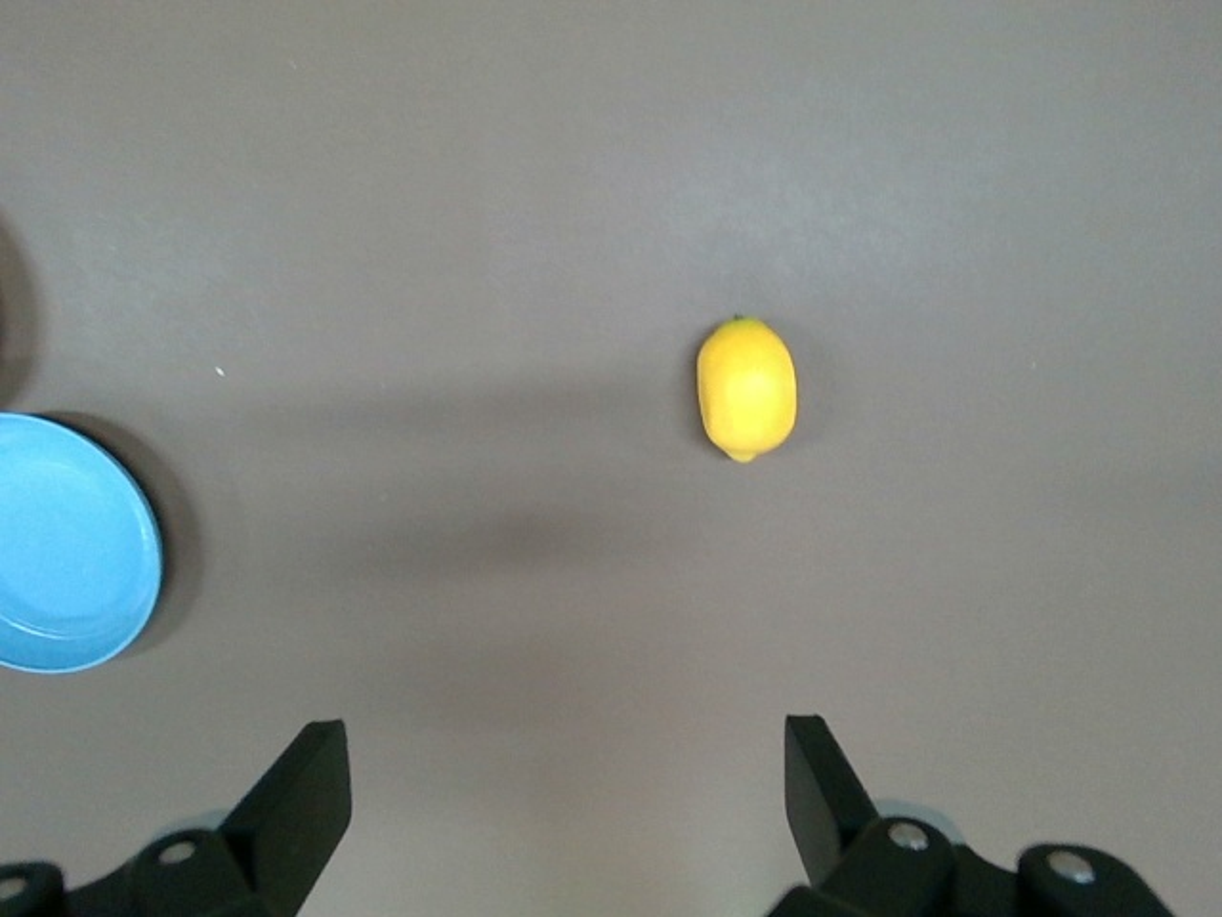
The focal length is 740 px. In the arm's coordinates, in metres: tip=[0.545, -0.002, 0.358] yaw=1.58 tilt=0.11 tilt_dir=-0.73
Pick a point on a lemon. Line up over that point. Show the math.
Lemon: pixel (745, 363)
Going straight down, the gripper lands at: (633, 445)
Offset right in the picture ≈ 0.070 m
Offset up in the picture ≈ 0.059 m
Picture right, in the arm's axes = (cos(yaw), sin(yaw)) = (cos(1.58), sin(1.58)) = (-0.009, 1.000)
Picture up, in the arm's axes = (-sin(yaw), cos(yaw)) = (-1.000, -0.009)
Move = offset right · picture right + offset up · picture up = 0.070 · (-0.009, 1.000) + 0.059 · (-1.000, -0.009) = (-0.060, 0.069) m
Goal = tip + move = (0.545, -0.002) + (-0.060, 0.069) = (0.485, 0.067) m
Distance to move = √((-0.060)² + 0.069²) = 0.091 m
Lined up before moving (within 0.02 m)? 0.091 ≥ 0.02, so no
